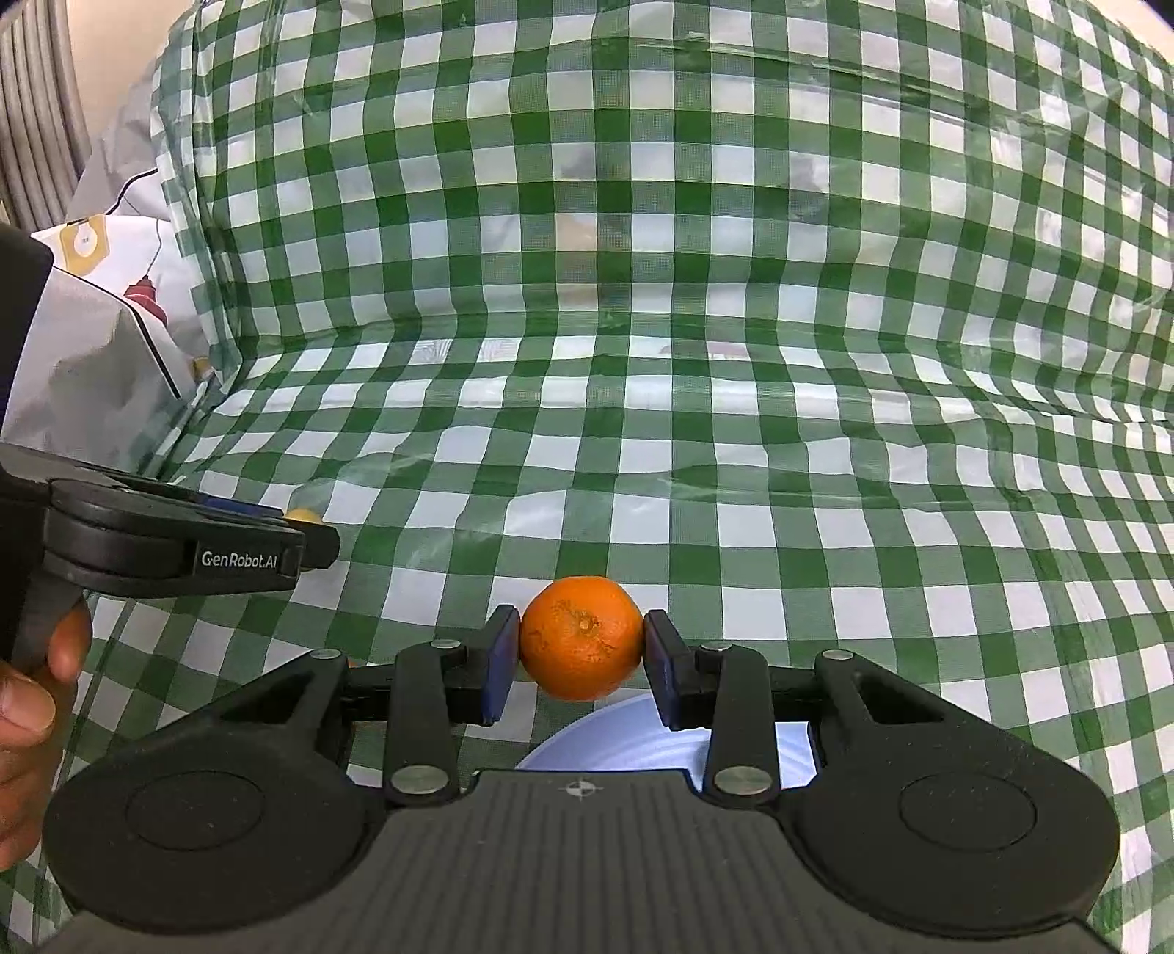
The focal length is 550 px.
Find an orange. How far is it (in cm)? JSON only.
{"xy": [580, 643], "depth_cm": 12.9}
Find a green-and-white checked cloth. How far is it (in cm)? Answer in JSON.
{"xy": [780, 319], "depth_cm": 42.2}
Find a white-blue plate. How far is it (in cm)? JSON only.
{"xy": [621, 737], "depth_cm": 21.5}
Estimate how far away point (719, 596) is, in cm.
27.5
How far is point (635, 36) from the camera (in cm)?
29.3
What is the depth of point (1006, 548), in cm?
27.3
